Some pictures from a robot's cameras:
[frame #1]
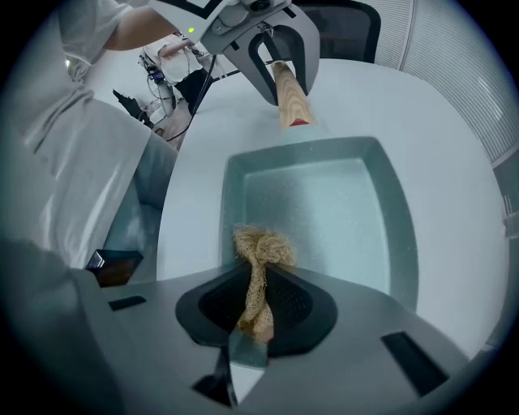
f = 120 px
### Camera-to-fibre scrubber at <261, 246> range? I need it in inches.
The camera sees the fibre scrubber at <261, 246> at a depth of 4.2 in.

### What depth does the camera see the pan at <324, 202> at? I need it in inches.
The camera sees the pan at <324, 202> at a depth of 4.6 in.

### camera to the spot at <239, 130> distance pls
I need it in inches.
The camera's distance to the spot at <239, 130> comes out to 7.4 in.

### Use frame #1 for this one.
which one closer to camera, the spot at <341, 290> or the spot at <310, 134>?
Of the spot at <341, 290> and the spot at <310, 134>, the shallower in depth is the spot at <341, 290>.

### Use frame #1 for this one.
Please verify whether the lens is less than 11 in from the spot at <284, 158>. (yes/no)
yes

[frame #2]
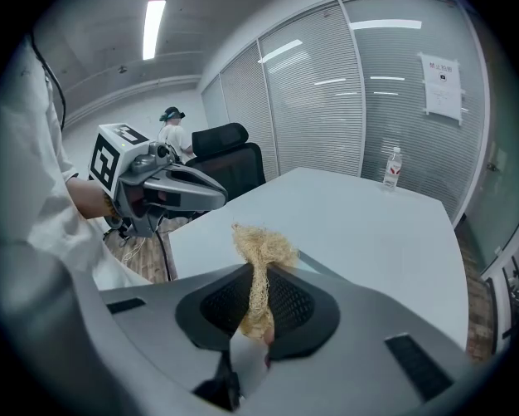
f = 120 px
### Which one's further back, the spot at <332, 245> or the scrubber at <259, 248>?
Looking at the spot at <332, 245> and the scrubber at <259, 248>, the one further back is the spot at <332, 245>.

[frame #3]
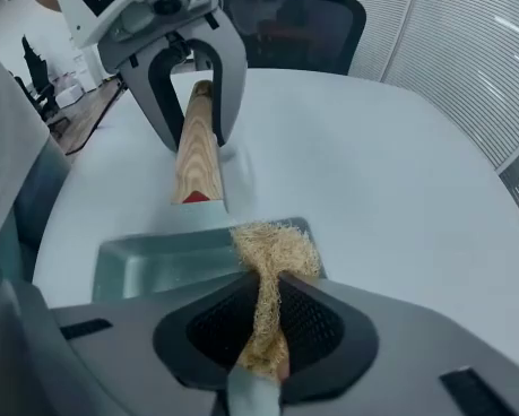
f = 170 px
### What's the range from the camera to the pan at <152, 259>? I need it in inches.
The range from the camera to the pan at <152, 259> is 5.3 in.

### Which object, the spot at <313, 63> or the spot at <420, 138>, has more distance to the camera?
Measured from the camera, the farther of the spot at <313, 63> and the spot at <420, 138> is the spot at <313, 63>.

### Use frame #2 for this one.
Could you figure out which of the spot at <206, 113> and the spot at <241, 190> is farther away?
Out of the spot at <206, 113> and the spot at <241, 190>, the one further from the camera is the spot at <206, 113>.

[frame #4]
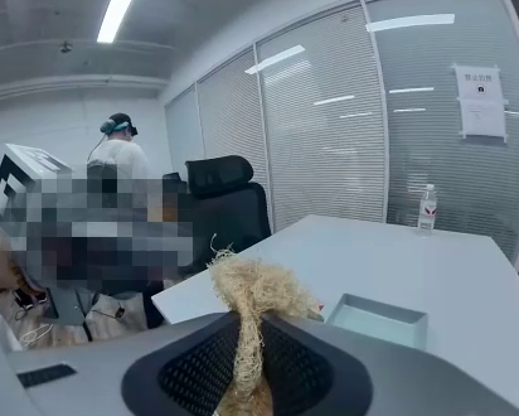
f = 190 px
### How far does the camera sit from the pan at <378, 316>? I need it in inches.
The range from the camera to the pan at <378, 316> is 12.8 in.

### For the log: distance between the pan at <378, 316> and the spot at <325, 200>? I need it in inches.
The estimated distance from the spot at <325, 200> to the pan at <378, 316> is 49.4 in.

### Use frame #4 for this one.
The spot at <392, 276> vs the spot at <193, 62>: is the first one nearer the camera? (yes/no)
yes

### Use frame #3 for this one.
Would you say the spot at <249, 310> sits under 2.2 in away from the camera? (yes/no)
no

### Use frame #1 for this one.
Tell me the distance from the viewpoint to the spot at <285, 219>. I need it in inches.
The scene depth at the spot at <285, 219> is 4.9 in.

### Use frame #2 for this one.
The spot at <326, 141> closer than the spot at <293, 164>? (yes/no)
yes

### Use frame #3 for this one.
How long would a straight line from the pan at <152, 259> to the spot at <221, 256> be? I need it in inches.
Measured point to point, the pan at <152, 259> and the spot at <221, 256> are 2.4 in apart.

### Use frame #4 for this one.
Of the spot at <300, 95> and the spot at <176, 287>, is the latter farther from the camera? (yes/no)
no

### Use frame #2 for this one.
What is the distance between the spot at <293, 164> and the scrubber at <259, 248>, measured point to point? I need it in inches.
The distance from the spot at <293, 164> to the scrubber at <259, 248> is 60.1 in.

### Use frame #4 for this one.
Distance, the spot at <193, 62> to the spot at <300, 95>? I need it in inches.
distance from the spot at <193, 62> to the spot at <300, 95> is roughly 68.1 in

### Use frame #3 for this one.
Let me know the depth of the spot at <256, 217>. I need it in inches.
From the lens, the spot at <256, 217> is about 6.4 in away.

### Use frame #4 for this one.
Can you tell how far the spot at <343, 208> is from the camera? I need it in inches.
From the lens, the spot at <343, 208> is about 56.4 in away.

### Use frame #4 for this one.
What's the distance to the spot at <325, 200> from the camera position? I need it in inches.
In camera coordinates, the spot at <325, 200> has a depth of 59.4 in.

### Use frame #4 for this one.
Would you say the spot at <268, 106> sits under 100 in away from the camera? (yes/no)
yes

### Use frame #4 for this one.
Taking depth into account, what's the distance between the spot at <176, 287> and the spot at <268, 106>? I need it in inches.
As the crow flies, the spot at <176, 287> to the spot at <268, 106> is 65.0 in.

